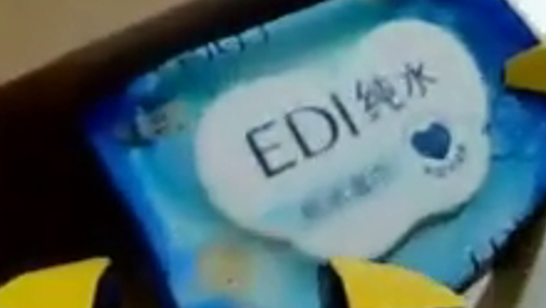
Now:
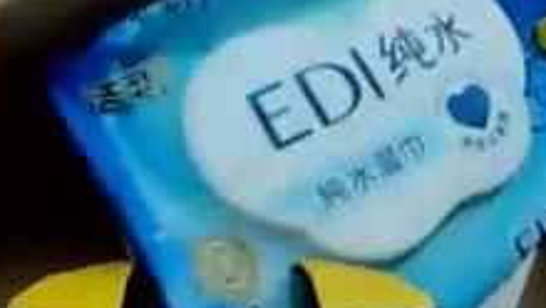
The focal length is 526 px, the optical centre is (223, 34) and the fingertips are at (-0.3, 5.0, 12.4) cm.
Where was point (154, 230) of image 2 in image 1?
[167, 240]
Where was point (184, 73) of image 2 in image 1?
[195, 115]
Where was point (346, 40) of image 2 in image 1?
[328, 87]
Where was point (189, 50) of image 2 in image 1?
[200, 97]
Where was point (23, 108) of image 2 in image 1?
[60, 143]
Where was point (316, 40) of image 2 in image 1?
[303, 88]
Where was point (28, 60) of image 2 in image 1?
[64, 106]
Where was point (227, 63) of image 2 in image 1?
[229, 107]
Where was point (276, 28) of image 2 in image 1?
[271, 78]
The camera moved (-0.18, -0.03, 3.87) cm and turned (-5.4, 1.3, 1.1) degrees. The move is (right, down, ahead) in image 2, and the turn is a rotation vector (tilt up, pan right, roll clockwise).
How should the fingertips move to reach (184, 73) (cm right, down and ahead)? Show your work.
In image 1: (195, 115)
Lens distortion: small
With the camera's turn undone = (195, 115) rotated by (5.4, -1.3, -1.1) degrees = (184, 66)
Disparity in y = 66 - 73 = -7 px, too small to triangulate
Depth ~ 13.2 cm
Right of the camera = (x - centre x) * depth / focal length = (184 - 223) * 13.2 / 526 = -1.0 cm
Down from the camera = (y - centre y) * depth / focal length = (73 - 34) * 13.2 / 526 = 1.0 cm
From the fingertips = (right, down, depth) - fingertips = (-1.0, 1.0, 13.2) - (-0.3, 5.0, 12.4) = (-0.7, -4.0, 0.8) cm
Between the fingers? no
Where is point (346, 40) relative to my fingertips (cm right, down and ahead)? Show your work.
In image 1: (328, 87)
Lens distortion: small
With the camera's turn undone = (328, 87) rotated by (5.4, -1.3, -1.1) degrees = (316, 35)
Disparity in x = 316 - 346 = -30 px
Pixels from centre = 316 - 223 = 93 px
Depth = (focal length * move right - pixels from centre * move ahead) / disparity = (526 * (-0.18) - 93 * 3.87) / (-30) = (-94.68 - 359.91) / (-30) = -454.59 / (-30) = 15.2 cm
Right of the camera = (x - centre x) * depth / focal length = (346 - 223) * 15.2 / 526 = 3.6 cm
Down from the camera = (y - centre y) * depth / focal length = (40 - 34) * 15.2 / 526 = 0.2 cm
From the fingertips = (right, down, depth) - fingertips = (3.6, 0.2, 15.2) - (-0.3, 5.0, 12.4) = (3.9, -4.8, 2.8) cm
Between the fingers? no
